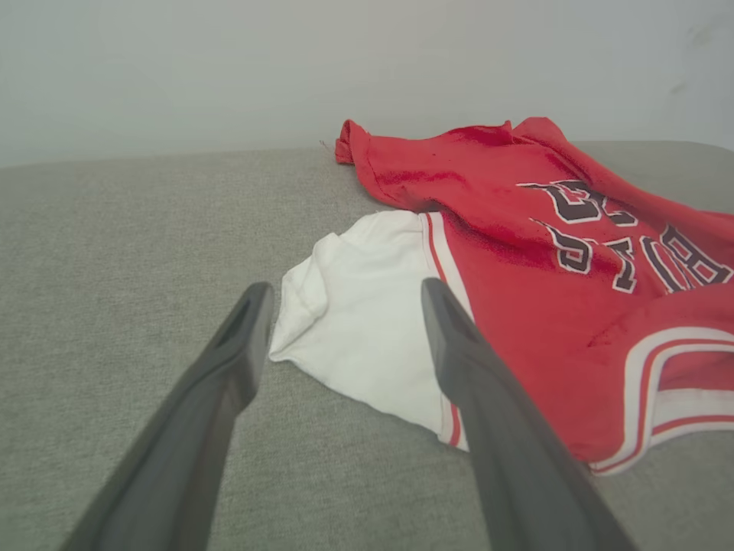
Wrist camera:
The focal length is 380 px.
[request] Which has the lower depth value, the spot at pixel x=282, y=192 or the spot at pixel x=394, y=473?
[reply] the spot at pixel x=394, y=473
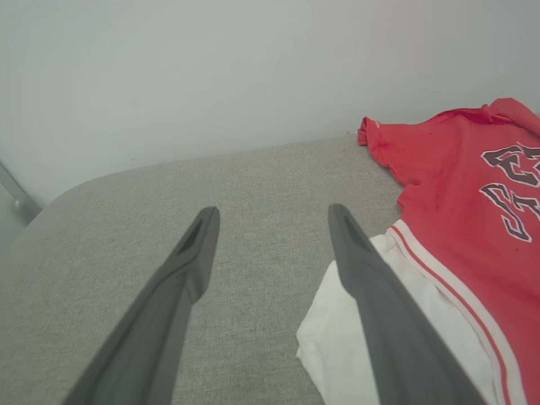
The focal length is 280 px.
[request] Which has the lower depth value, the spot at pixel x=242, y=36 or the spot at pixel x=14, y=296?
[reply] the spot at pixel x=14, y=296
